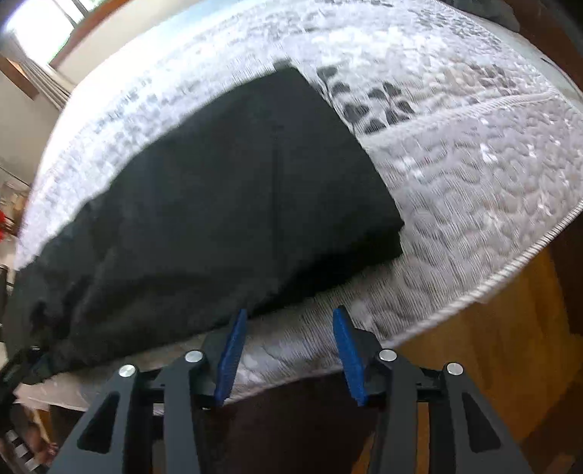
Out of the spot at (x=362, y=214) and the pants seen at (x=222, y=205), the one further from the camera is the pants seen at (x=222, y=205).
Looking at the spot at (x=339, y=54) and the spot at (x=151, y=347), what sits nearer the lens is the spot at (x=151, y=347).
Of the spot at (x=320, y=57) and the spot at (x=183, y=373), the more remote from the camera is the spot at (x=320, y=57).
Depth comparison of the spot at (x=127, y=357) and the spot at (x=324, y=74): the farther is the spot at (x=324, y=74).
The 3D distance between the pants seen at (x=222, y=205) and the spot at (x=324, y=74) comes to eighteen centimetres.
